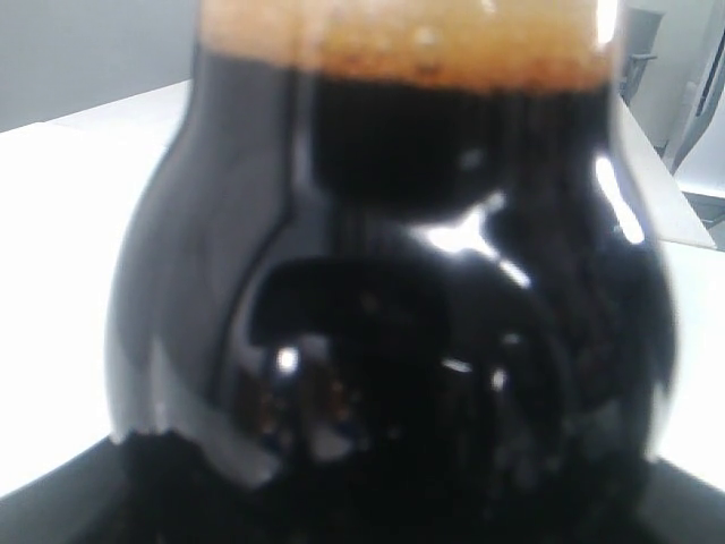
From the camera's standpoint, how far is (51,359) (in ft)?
0.91

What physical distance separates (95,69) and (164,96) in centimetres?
50.4

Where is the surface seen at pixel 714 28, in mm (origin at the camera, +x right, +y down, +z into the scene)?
(1154, -711, 1837)

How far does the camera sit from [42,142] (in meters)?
0.56

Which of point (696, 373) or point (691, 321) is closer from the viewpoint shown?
point (696, 373)

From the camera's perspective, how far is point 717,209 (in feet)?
5.70

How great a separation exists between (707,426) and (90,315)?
32.1 cm

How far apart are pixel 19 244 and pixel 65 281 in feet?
0.21

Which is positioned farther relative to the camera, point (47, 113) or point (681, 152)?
point (681, 152)

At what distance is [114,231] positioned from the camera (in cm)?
39.6

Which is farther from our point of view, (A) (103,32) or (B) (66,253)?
(A) (103,32)

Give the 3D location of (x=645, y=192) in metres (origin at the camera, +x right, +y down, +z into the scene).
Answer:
(0.286, -0.055, 0.567)

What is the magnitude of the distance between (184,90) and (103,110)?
0.15 metres

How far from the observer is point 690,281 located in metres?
0.40

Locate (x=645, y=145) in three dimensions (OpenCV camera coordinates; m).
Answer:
(0.367, -0.130, 0.726)

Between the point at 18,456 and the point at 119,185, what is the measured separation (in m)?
0.29

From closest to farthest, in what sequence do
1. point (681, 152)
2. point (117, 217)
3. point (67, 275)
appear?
point (67, 275) → point (117, 217) → point (681, 152)

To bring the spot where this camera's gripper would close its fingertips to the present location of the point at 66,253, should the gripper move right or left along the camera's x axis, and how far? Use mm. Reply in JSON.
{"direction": "left", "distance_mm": 193}

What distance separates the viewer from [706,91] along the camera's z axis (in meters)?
1.81

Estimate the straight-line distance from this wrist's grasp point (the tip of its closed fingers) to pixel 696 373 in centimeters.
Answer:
26.2

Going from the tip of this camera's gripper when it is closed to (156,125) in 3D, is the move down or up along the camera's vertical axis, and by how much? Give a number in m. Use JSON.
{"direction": "up", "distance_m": 0.169}

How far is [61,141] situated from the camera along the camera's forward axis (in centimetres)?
56.5

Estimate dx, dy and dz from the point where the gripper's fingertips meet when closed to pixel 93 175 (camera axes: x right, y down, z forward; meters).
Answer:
(-0.234, -0.094, 0.369)

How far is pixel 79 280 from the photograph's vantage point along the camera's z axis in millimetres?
338

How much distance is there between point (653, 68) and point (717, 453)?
9.455ft

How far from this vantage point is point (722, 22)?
1.79m

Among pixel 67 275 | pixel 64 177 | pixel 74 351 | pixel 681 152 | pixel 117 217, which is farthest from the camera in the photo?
pixel 681 152
